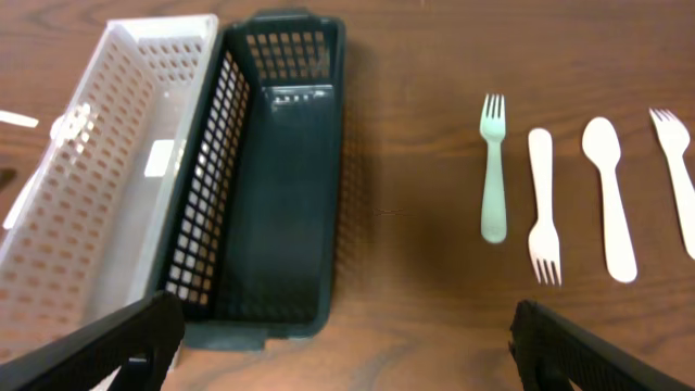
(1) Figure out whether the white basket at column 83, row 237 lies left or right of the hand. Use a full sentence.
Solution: Aligning the TCP with the white basket at column 83, row 237 requires a shift to the left.
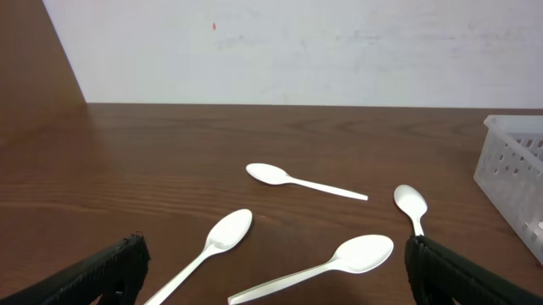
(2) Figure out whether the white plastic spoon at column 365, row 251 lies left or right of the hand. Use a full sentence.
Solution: Aligning the TCP with the white plastic spoon at column 365, row 251 requires a shift to the right.
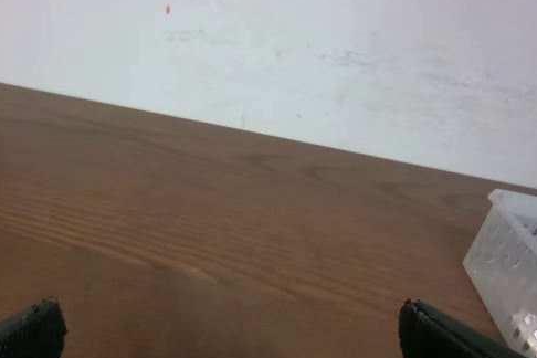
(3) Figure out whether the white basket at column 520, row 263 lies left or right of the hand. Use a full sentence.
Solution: Aligning the TCP with the white basket at column 520, row 263 requires a shift to the right.
